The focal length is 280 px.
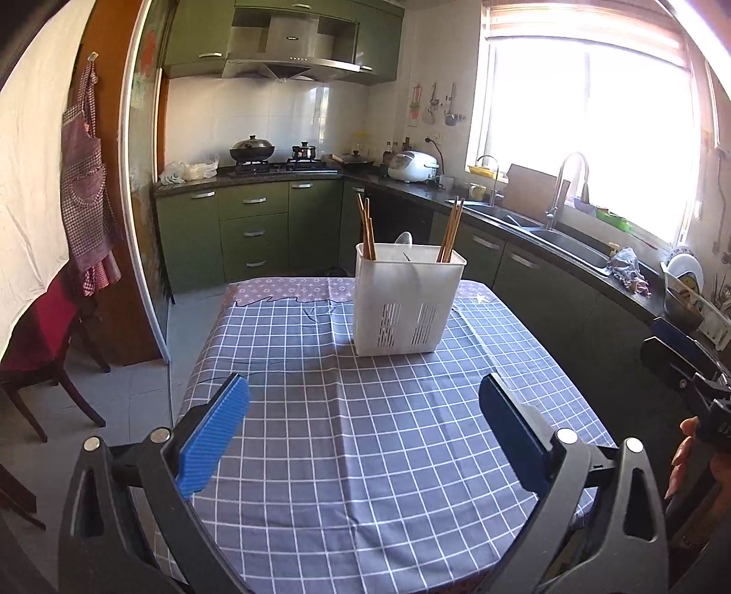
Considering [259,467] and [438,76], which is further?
[438,76]

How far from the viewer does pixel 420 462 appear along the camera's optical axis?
271mm

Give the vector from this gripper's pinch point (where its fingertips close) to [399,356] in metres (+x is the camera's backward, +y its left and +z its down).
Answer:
(-0.294, -0.056, 0.053)

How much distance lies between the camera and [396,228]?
58.77 inches

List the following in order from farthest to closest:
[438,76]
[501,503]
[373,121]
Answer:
1. [373,121]
2. [438,76]
3. [501,503]

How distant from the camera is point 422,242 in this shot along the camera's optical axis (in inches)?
52.71

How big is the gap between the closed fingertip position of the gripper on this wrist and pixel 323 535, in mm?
197

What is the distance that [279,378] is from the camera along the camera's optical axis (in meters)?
0.363

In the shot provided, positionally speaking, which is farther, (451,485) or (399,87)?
(399,87)

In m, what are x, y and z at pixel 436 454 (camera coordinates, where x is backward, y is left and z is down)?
(-0.280, -0.084, 0.179)

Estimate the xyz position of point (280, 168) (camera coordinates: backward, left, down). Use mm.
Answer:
(-1750, 577, -912)

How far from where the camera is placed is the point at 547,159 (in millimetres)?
1182

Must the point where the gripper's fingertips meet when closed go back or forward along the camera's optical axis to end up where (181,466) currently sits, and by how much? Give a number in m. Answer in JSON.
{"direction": "back", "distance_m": 0.074}

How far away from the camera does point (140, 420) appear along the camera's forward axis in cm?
87.2

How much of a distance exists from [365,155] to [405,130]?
1.287 feet

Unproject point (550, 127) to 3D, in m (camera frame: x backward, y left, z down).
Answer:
(-1.094, -1.055, -0.965)

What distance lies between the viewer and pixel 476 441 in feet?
0.968

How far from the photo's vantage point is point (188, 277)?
1.615 meters

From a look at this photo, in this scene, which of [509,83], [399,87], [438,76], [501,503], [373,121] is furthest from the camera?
[373,121]

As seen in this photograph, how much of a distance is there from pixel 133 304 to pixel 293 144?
1715 mm

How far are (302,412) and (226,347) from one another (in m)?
0.172

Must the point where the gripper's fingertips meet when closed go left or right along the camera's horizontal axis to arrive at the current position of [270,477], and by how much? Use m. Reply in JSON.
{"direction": "left", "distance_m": 0.095}

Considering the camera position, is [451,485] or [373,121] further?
[373,121]

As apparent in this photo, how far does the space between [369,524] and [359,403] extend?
159 millimetres

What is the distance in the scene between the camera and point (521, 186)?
1.275 meters

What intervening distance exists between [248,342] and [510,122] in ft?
6.010

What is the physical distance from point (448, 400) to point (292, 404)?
0.680 ft
